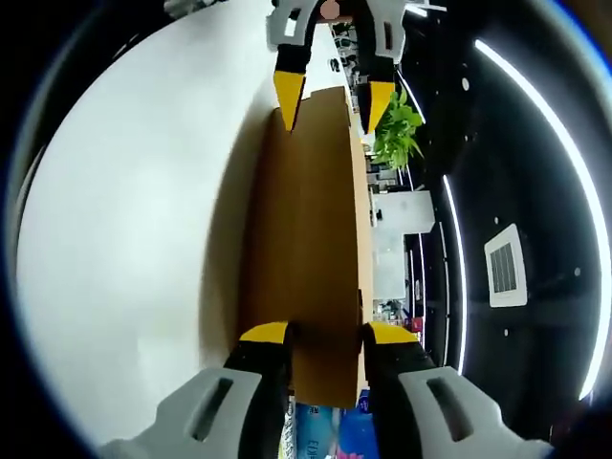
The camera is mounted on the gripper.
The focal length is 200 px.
In camera coordinates, the brown cardboard shoe box lid @ (311, 239) has a depth of 5 inches.
In camera coordinates, the surface at (452, 101) has a depth of 105 inches.
In camera coordinates, the green plant @ (397, 134) has a depth of 28 inches.
